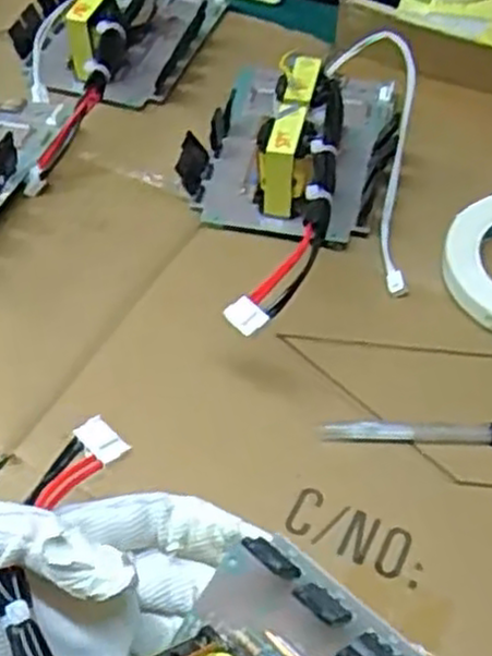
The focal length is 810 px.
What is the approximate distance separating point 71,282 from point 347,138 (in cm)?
21.6

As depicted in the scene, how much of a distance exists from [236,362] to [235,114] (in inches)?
8.12

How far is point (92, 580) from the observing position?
0.259 metres

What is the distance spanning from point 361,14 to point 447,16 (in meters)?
0.068

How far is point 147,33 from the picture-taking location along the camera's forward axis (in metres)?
0.621

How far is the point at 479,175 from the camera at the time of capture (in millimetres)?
559

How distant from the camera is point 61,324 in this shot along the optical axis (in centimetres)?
45.2

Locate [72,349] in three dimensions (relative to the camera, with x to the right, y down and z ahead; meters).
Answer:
(-0.095, 0.012, 0.444)

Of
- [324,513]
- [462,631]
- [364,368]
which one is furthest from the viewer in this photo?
[364,368]

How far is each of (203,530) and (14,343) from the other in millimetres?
194

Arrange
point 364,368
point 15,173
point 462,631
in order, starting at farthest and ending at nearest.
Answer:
1. point 15,173
2. point 364,368
3. point 462,631

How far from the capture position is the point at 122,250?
19.44 inches

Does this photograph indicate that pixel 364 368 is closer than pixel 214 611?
No

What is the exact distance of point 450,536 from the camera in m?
0.368

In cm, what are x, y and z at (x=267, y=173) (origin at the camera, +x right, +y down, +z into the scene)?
(1.3, -9.0, 48.2)

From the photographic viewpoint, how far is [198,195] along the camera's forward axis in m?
0.517

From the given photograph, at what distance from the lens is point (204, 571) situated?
303mm

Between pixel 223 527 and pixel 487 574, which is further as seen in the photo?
pixel 487 574

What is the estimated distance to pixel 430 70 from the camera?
59.8 cm

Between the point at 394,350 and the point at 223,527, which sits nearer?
the point at 223,527

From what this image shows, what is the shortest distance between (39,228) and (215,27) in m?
0.246

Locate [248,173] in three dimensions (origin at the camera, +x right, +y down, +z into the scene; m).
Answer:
(0.001, -0.099, 0.529)

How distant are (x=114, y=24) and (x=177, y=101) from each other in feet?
0.234
